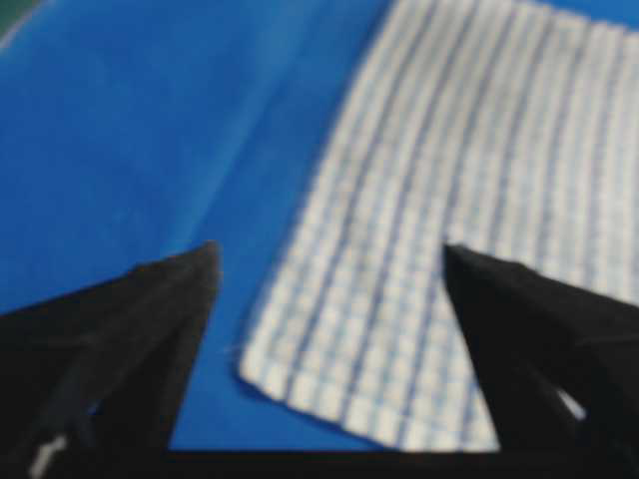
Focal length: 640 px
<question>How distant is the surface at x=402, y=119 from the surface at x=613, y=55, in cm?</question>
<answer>~18.2 cm</answer>
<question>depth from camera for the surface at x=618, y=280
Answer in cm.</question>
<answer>~34.4 cm</answer>
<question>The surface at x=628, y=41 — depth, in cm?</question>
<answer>~47.1 cm</answer>
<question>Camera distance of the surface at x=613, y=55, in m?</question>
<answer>~0.459 m</answer>
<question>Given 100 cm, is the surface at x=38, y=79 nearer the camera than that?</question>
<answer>yes</answer>
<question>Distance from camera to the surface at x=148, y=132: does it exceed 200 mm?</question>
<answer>yes</answer>
